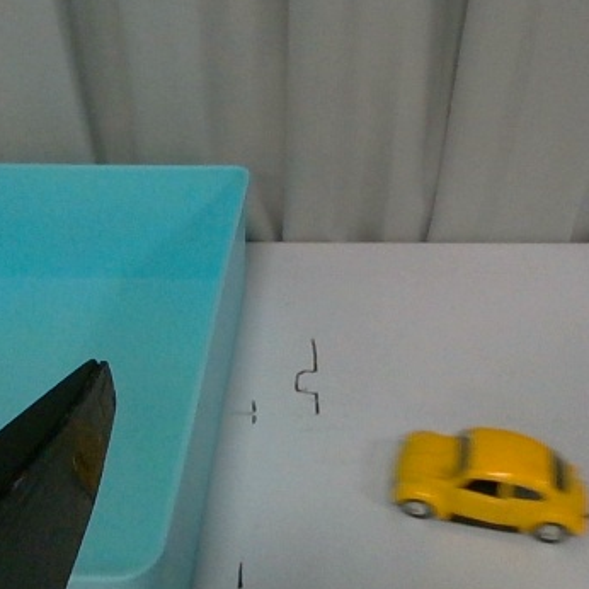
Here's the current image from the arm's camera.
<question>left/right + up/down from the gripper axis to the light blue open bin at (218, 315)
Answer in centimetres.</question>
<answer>Left: 6.3 centimetres, down: 16.7 centimetres</answer>
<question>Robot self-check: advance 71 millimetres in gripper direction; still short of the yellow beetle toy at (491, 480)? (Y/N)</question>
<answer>Y</answer>
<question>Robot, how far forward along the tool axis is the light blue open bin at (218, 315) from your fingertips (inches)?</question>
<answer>9.0 inches</answer>
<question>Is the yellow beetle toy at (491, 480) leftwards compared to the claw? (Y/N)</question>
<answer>N</answer>
